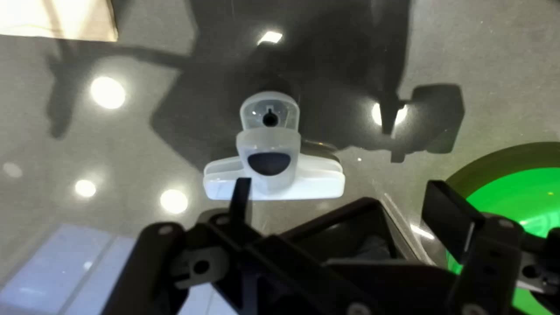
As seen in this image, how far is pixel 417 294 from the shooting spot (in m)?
0.09

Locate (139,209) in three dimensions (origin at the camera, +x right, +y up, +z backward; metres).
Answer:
(-0.109, -0.040, -0.247)

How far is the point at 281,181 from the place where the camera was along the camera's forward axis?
183mm

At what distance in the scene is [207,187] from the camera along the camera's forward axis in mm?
207

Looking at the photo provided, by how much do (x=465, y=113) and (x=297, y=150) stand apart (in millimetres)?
101

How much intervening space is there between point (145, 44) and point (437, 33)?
15.6 centimetres

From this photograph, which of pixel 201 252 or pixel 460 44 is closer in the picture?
pixel 201 252

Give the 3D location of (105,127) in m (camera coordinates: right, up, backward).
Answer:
(-0.116, 0.020, -0.211)

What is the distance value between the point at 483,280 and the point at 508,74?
0.445ft

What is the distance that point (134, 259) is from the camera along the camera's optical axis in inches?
3.66

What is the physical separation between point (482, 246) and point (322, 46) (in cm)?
12.1

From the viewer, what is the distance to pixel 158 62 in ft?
0.61

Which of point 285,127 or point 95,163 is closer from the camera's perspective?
point 285,127

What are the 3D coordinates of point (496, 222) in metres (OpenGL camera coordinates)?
(0.078, -0.024, -0.117)

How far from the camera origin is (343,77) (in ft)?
0.59

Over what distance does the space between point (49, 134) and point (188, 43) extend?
0.12 metres

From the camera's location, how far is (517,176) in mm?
189

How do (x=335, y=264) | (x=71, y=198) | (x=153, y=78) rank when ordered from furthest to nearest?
(x=71, y=198)
(x=153, y=78)
(x=335, y=264)

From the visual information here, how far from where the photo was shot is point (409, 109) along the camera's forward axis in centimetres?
18.5

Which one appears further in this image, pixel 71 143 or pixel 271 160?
pixel 71 143

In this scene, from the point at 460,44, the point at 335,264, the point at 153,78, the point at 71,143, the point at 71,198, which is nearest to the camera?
the point at 335,264

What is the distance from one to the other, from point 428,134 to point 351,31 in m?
0.08

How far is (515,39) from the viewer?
0.527 ft
